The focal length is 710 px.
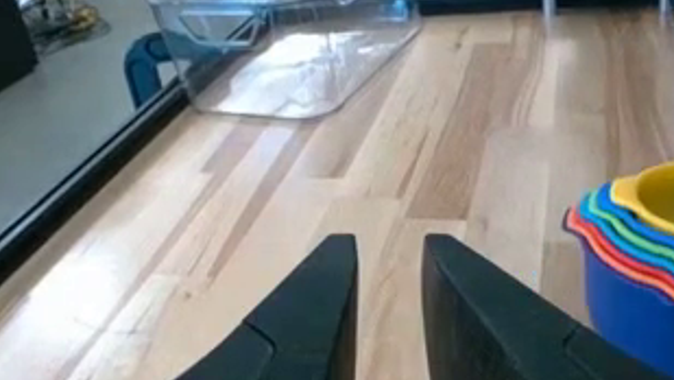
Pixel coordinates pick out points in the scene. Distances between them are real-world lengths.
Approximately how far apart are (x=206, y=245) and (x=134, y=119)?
20.4 centimetres

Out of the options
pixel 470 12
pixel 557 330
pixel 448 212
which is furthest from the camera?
pixel 470 12

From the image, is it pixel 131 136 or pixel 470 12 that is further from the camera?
pixel 470 12

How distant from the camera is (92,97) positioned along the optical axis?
10.474 ft

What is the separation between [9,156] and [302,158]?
257.1cm

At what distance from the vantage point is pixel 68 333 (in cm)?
38.8

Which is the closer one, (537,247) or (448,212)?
(537,247)

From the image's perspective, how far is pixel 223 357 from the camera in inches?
2.68

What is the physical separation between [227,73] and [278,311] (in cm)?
53.1

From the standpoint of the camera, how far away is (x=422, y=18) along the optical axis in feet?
2.424

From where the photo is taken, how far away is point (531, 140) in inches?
19.12

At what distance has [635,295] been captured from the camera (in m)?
0.263

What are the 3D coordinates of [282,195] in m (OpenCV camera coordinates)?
(-0.037, 0.003, 0.478)

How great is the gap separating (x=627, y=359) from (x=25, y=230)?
46.1 cm

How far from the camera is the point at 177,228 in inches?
18.24

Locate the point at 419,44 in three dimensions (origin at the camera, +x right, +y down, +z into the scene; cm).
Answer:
(8.0, -14.1, 67.9)

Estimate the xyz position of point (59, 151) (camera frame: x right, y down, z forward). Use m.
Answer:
(-1.076, -0.151, 2.727)

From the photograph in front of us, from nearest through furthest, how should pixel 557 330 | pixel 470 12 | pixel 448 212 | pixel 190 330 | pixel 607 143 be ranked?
pixel 557 330 < pixel 190 330 < pixel 448 212 < pixel 607 143 < pixel 470 12

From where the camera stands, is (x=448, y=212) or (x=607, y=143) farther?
(x=607, y=143)

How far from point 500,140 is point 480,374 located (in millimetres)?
429

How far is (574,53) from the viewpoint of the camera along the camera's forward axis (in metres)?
0.603

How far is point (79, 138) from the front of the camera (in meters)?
2.803

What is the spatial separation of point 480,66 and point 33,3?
4.017m
